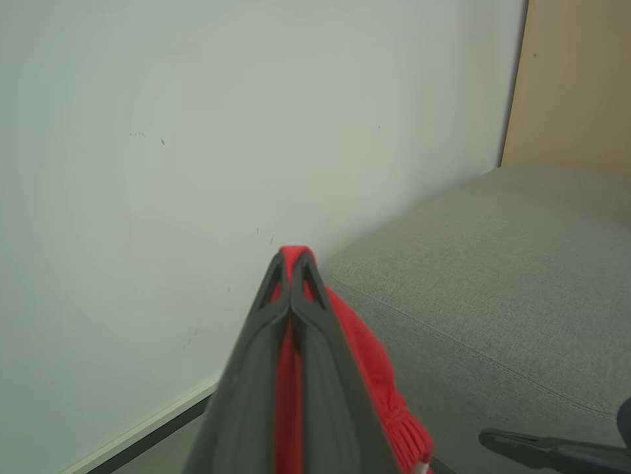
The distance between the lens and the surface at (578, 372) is 40 cm.
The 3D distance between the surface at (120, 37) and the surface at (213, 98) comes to 16 cm.
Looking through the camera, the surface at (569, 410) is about 38 cm away.
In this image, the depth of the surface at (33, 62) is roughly 36 cm.
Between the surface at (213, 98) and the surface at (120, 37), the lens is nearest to the surface at (120, 37).
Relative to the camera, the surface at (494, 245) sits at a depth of 65 cm.
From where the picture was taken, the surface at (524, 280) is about 54 cm away.
